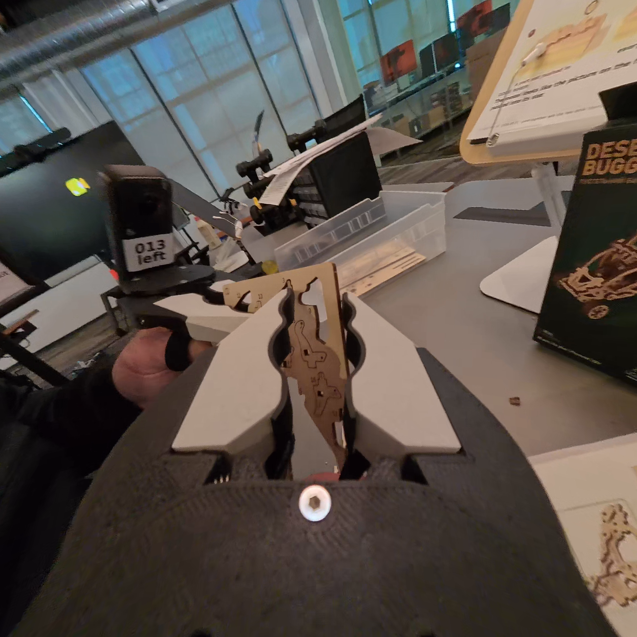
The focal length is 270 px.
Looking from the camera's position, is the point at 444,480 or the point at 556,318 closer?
the point at 444,480

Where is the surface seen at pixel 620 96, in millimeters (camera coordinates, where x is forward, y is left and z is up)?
(172, -195, 143)

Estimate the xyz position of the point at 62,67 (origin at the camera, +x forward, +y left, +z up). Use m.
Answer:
(3.226, 3.085, 3.025)

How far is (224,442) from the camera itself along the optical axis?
6.3cm

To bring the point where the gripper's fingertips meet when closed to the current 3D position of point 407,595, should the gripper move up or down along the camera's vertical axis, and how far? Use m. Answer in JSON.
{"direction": "down", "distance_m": 0.056}

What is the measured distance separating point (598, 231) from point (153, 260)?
0.353 m

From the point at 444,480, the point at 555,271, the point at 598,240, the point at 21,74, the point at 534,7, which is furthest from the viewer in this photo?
the point at 21,74

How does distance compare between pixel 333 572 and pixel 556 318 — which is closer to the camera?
pixel 333 572

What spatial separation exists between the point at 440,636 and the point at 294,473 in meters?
0.270

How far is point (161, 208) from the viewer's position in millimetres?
211

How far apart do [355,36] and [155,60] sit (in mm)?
2947

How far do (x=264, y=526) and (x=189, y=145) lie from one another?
528.3 centimetres

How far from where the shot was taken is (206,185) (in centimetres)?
439.6

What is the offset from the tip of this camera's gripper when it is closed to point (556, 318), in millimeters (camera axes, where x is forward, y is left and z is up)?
(91, -216, -14)

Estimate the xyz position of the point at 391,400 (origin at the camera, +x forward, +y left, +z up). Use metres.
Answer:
(0.074, -0.020, -0.023)

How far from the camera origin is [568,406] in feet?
0.728

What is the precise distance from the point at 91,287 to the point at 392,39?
5.981 metres

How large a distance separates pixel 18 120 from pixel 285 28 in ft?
12.255

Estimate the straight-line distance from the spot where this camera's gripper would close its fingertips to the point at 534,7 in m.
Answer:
0.402

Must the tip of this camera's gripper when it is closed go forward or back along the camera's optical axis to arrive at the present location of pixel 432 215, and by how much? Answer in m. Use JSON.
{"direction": "forward", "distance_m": 0.285}

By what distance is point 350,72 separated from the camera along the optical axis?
4256mm

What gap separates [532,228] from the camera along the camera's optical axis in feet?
1.415

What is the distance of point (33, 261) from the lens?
2.845 m

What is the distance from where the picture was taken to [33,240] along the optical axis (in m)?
2.783

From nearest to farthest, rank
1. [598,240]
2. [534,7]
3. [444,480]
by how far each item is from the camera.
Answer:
[444,480] → [598,240] → [534,7]

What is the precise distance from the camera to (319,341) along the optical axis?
0.146 m

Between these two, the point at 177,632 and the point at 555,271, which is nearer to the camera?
the point at 177,632
